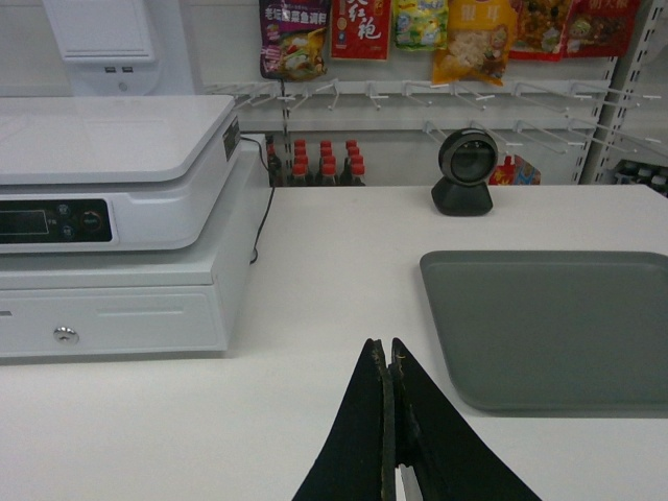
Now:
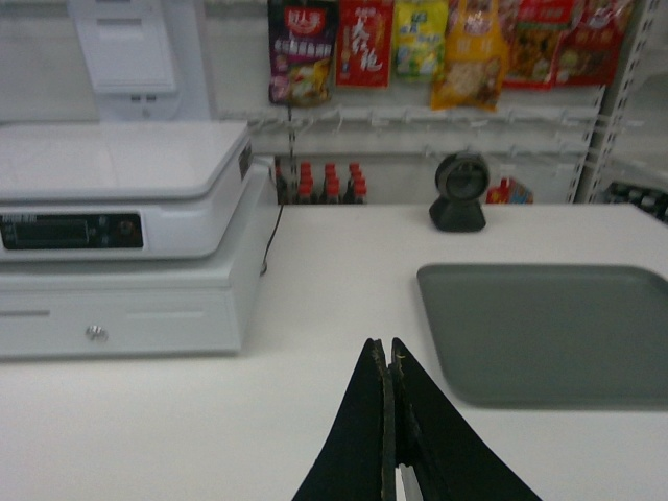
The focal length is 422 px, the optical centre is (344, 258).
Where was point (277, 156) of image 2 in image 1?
[269, 133]
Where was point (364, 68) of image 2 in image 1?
[362, 38]
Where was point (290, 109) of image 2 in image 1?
[283, 82]
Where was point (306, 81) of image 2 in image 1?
[300, 52]
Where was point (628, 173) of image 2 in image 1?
[639, 151]
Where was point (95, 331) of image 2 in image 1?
[64, 332]
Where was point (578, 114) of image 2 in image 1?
[588, 87]
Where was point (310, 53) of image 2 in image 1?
[304, 21]
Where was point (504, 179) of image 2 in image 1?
[509, 156]
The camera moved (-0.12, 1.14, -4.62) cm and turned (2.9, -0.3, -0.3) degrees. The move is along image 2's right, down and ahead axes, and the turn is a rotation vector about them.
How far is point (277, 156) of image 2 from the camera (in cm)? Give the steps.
Same point in image 1: (269, 133)
Lens distortion: small
Corrected for the turn = (269, 133) rotated by (-2.9, 0.3, 0.3) degrees = (273, 156)
Disparity in x = 273 − 277 = -4 px, too small to triangulate
Depth ≈ 124.4 cm
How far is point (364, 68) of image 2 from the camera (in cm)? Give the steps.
Same point in image 1: (362, 38)
Lens distortion: small
Corrected for the turn = (362, 38) rotated by (-2.9, 0.3, 0.3) degrees = (365, 65)
Disparity in y = 65 − 68 = -3 px, too small to triangulate
Depth ≈ 110.3 cm
